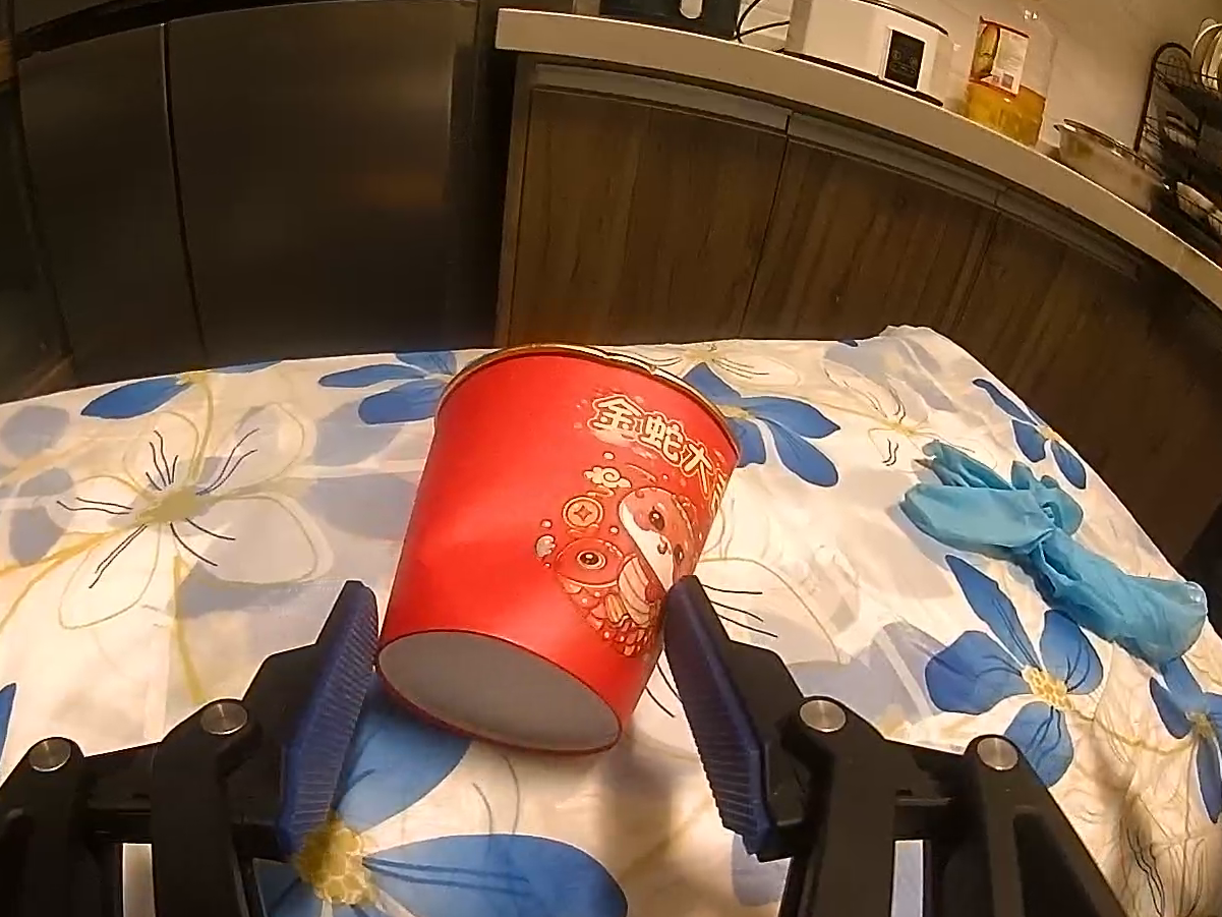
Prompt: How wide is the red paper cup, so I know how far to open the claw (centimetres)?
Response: I'd put it at 5.2 cm.

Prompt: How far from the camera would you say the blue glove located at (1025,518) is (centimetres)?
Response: Approximately 19.2 cm.

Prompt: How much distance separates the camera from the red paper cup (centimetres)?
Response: It's roughly 11.9 cm from the lens.

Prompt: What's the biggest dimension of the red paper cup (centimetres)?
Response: I'd guess 8.6 cm.

